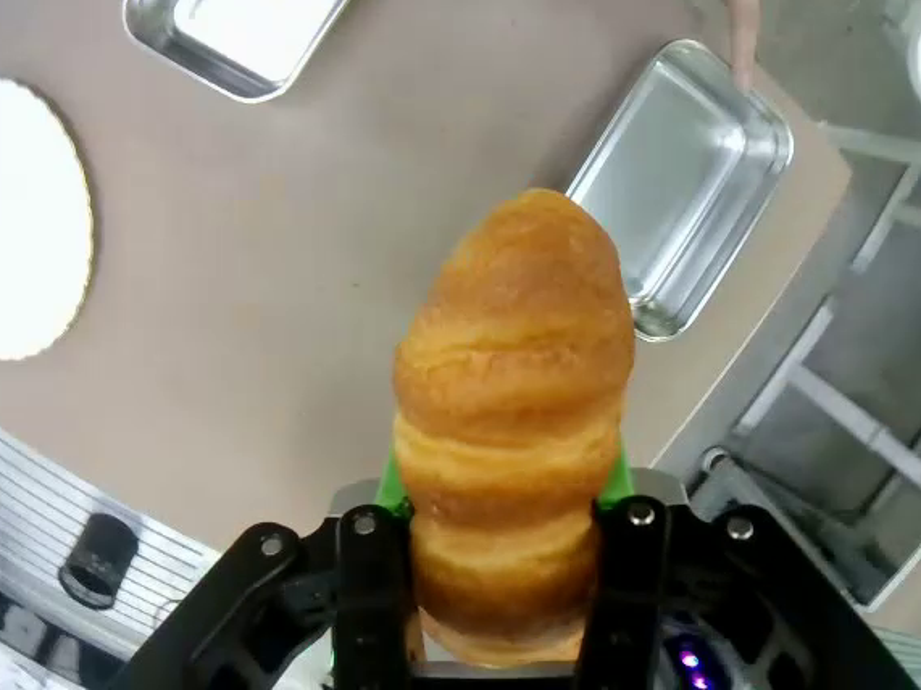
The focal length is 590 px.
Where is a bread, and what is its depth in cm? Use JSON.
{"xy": [515, 352], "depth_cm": 9.8}
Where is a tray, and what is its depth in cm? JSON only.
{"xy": [679, 174], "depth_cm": 40.8}
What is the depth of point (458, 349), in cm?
10.1
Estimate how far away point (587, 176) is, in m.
0.40
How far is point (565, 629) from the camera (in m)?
0.10
